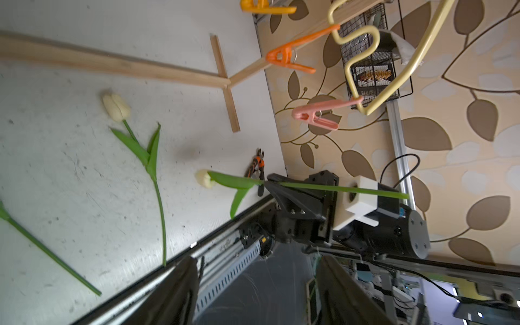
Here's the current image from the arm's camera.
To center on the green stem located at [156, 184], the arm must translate left.
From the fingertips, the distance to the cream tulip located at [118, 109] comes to 379 millimetres.
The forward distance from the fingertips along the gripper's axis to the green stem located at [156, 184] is 253 millimetres.
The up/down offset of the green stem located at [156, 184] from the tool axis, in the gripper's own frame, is 120 millimetres down.
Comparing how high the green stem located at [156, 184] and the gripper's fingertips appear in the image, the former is higher.
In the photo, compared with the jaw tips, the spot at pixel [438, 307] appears lower.
